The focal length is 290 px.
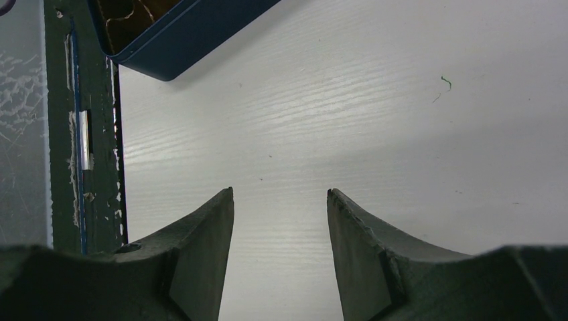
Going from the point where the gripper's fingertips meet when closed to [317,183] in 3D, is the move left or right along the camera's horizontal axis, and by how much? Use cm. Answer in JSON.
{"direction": "right", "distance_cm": 2.8}

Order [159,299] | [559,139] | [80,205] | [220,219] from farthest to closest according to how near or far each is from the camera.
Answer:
[80,205] > [559,139] > [220,219] > [159,299]

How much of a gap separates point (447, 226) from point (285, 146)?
0.126 metres

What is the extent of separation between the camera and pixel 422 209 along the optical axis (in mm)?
192

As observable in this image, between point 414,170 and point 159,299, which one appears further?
point 414,170

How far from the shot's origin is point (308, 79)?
22.9 cm

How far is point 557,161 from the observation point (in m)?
0.166

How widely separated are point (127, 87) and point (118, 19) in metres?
0.075

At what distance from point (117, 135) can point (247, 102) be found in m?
0.162

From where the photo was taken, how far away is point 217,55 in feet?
0.870

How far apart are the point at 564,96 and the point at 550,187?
5.3 cm

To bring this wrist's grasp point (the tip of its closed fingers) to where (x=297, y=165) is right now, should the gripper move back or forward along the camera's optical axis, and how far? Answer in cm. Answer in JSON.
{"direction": "forward", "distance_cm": 8.0}

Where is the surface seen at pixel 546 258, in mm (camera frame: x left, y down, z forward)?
(-30, 11, 33)

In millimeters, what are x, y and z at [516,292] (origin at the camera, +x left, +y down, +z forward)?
(-27, 15, 33)

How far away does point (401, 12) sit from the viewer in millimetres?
204

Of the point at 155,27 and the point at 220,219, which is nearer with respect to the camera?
the point at 220,219

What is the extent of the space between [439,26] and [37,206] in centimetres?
46.4

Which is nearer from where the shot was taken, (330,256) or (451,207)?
(451,207)

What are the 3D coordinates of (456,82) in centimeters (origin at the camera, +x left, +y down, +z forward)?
(-11.4, -5.2, 18.9)

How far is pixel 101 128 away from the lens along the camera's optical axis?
0.321 m

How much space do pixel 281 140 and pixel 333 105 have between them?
0.160ft

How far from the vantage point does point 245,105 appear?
25.1 cm

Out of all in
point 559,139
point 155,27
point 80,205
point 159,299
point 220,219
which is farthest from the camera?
point 80,205

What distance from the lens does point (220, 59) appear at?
264 mm

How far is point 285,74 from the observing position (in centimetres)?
23.7

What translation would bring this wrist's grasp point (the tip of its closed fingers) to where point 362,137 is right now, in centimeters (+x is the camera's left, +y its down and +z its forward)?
(-6.0, -3.4, 6.1)

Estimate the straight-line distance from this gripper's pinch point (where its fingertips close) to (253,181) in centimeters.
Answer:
9.7
